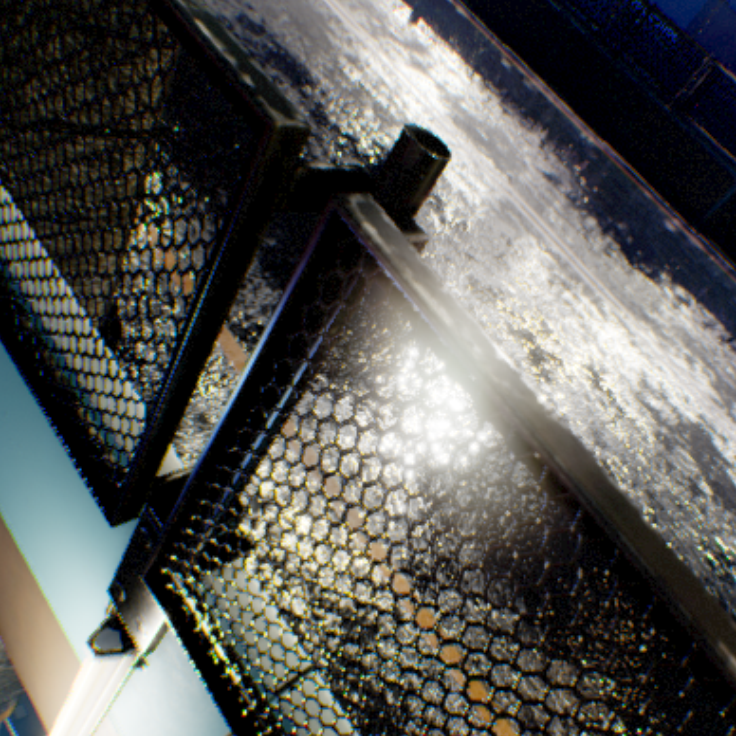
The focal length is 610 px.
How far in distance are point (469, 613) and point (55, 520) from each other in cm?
239

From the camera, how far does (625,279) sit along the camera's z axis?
8.96 metres

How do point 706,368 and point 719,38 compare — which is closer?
point 706,368

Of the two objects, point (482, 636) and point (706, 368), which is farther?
point (706, 368)

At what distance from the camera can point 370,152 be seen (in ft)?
24.5

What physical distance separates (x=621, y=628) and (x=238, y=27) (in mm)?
7928

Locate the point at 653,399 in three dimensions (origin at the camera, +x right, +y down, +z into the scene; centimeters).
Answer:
(340, 38, 680)

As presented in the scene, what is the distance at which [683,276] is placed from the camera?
1064cm

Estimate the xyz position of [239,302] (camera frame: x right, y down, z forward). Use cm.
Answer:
(-90, -46, 464)

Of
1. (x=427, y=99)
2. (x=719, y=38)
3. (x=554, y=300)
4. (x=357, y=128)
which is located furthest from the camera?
(x=719, y=38)

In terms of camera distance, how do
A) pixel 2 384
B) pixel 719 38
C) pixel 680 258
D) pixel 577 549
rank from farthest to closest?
1. pixel 719 38
2. pixel 680 258
3. pixel 2 384
4. pixel 577 549

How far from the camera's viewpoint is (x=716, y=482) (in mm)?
6210

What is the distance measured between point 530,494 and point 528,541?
470mm

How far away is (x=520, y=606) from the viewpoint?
3.88 metres

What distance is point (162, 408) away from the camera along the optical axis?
4.28ft

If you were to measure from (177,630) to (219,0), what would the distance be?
28.3ft

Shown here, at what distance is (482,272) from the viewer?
269 inches

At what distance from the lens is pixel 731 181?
12.7 meters

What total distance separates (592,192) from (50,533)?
11.0 meters

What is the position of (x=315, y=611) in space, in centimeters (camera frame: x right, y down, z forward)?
(-26, 132, 325)

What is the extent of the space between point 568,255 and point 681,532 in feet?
14.6

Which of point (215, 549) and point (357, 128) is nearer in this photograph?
point (215, 549)

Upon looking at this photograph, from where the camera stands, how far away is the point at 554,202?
970cm
